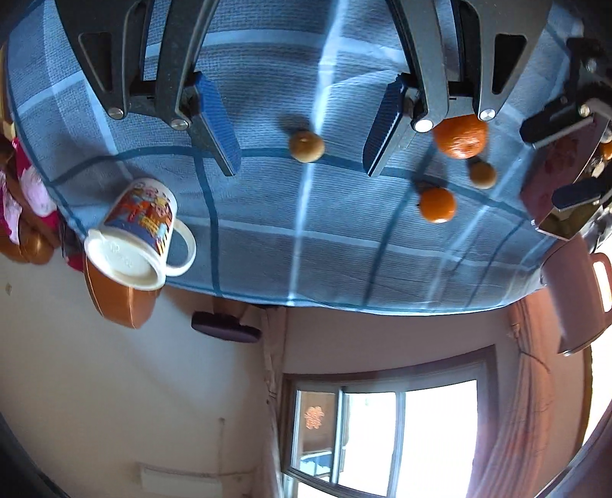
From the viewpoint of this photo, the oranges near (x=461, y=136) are 12cm away.
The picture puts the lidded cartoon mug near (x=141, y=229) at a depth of 18cm.
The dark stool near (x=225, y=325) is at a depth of 167cm.
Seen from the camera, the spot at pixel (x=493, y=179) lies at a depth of 16cm.
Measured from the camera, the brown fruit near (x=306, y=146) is 17cm away.
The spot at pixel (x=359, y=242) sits 27cm from the camera.
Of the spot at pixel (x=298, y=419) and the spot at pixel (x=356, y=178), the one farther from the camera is the spot at pixel (x=298, y=419).
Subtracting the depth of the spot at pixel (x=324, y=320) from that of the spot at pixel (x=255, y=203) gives -161cm.
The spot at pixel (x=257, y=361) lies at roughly 214cm from the camera.
